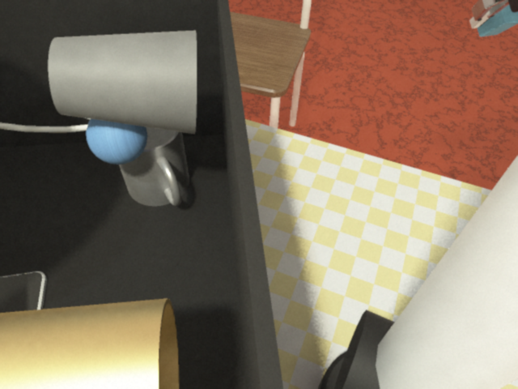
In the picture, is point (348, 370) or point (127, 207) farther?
point (127, 207)

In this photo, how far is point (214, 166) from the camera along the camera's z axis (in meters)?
0.54

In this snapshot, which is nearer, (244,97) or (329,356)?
(329,356)

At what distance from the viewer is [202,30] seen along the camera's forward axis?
0.45 metres

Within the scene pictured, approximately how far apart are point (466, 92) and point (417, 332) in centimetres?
211.2

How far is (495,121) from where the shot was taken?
1.86 meters

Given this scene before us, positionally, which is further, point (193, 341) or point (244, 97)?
point (244, 97)

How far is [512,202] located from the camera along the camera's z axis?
128 mm

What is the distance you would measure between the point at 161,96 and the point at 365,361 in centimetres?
24.5

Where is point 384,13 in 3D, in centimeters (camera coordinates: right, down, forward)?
(77.3, -111.8, 248.0)

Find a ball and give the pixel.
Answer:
(116,141)

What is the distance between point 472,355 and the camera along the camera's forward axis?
16.8 centimetres

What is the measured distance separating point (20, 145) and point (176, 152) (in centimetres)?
25.5

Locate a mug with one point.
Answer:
(91, 347)

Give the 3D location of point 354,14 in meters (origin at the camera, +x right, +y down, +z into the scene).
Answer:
(0.587, -1.098, 2.457)

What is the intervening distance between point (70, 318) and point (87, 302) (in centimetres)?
21.1

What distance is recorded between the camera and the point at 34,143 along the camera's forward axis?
55.1cm

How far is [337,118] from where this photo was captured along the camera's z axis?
1842 mm

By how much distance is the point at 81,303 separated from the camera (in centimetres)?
41.2
